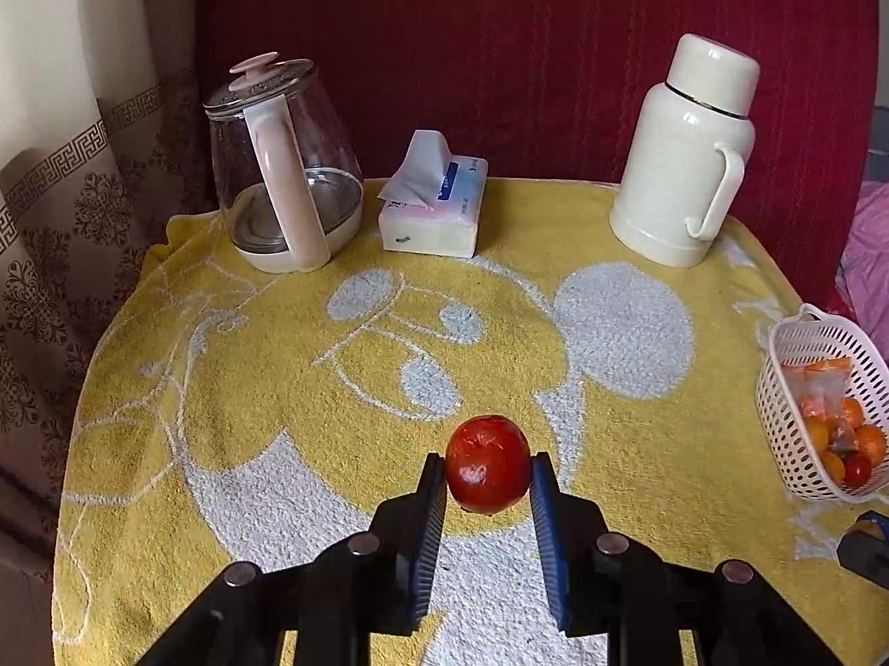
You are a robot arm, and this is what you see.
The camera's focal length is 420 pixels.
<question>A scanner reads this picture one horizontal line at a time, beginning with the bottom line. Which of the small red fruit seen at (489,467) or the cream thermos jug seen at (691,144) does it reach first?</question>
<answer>The small red fruit</answer>
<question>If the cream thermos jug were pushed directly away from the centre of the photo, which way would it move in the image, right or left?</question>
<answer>Right</answer>
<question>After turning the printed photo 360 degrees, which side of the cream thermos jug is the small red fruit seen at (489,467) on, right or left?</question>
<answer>Left</answer>
